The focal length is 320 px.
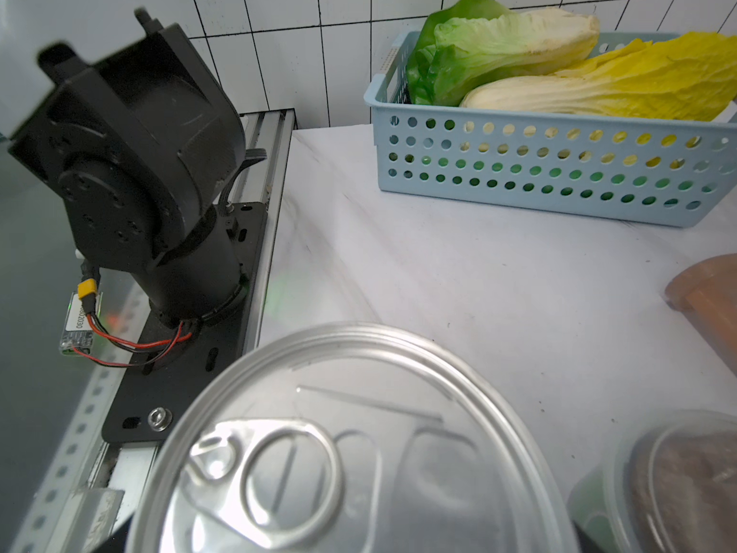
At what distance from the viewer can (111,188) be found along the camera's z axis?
0.12 m

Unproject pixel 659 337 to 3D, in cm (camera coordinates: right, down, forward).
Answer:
(19.4, 3.8, 22.7)

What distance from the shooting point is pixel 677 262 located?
0.886 ft

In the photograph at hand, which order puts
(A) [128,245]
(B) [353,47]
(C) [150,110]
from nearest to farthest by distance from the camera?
(C) [150,110], (A) [128,245], (B) [353,47]

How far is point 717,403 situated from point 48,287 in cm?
47.2

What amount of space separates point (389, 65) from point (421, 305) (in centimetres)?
22.6

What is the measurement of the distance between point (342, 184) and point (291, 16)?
7.93 inches

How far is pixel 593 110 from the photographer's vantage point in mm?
291

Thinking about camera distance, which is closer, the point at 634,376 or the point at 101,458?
the point at 101,458

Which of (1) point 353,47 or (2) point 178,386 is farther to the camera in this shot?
(1) point 353,47

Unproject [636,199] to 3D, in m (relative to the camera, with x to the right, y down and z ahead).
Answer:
(0.224, -0.060, 0.282)

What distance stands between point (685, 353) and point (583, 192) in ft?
0.45

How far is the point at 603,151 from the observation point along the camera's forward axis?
0.851 feet

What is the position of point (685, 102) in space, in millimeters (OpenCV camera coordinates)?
(257, -132, 276)

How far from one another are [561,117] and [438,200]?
0.11 meters

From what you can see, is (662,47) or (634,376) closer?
(634,376)

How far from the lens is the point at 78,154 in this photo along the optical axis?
0.12 meters

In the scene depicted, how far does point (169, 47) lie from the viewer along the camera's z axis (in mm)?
122

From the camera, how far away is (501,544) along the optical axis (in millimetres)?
62

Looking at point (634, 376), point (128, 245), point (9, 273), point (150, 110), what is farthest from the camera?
point (9, 273)

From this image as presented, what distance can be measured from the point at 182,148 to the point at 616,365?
0.885 feet

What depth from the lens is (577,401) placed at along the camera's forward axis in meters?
0.20

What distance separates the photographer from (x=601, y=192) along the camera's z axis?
28.3cm
